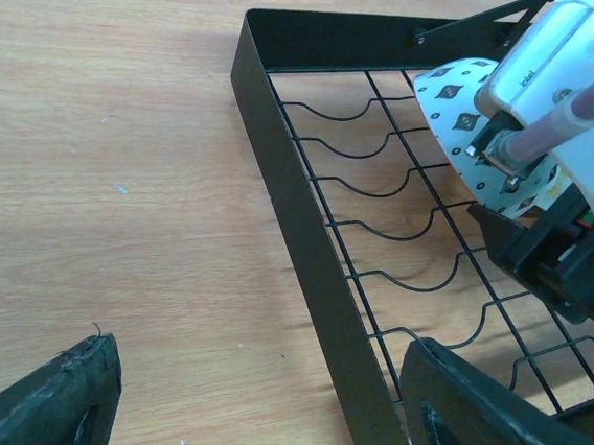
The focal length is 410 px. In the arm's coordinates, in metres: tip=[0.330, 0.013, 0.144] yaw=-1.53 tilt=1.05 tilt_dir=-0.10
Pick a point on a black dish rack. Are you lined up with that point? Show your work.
Black dish rack: at (282, 45)
Where the gripper would land if lowered vertically: (199, 424)
Offset right in the picture ≈ 0.035 m
Offset up in the picture ≈ 0.251 m
Picture right, in the arm's axes = (cos(yaw), sin(yaw)) = (cos(-1.53), sin(-1.53)) = (0.041, -0.999)
Picture up, in the arm's axes = (-sin(yaw), cos(yaw)) = (0.999, 0.041)
Move = offset right * picture right + offset up * picture up = 0.035 * (0.041, -0.999) + 0.251 * (0.999, 0.041) = (0.252, -0.025) m
Goal = tip + move = (0.330, 0.013) + (0.252, -0.025) = (0.582, -0.012) m
Distance to move = sqrt(0.252^2 + (-0.025)^2) = 0.253 m
Lined up (within 0.02 m)? 0.253 >= 0.02, so no
